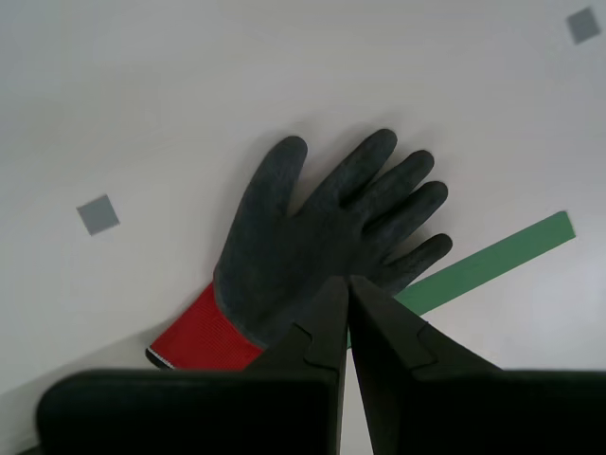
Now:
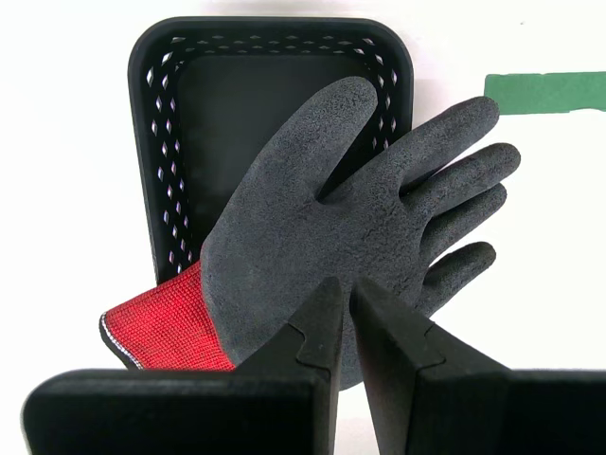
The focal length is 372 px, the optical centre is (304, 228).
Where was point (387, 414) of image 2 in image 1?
on the gripper
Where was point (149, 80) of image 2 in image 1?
out of view
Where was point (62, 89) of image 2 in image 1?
out of view
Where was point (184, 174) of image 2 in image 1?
out of view
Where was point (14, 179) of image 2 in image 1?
out of view
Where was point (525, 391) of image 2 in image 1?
on the gripper
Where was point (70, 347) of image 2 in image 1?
out of view
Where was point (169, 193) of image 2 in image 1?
out of view
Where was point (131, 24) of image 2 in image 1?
out of view
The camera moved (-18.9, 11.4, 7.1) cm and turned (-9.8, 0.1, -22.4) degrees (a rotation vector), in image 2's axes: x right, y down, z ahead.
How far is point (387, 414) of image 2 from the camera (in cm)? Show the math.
Match in image 1: it moves with the camera, so can't triangulate
Depth by eye ≈ 7.2 cm
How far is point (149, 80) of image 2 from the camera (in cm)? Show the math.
Match in image 1: out of view, so can't triangulate
Depth by eye ≈ 17.9 cm
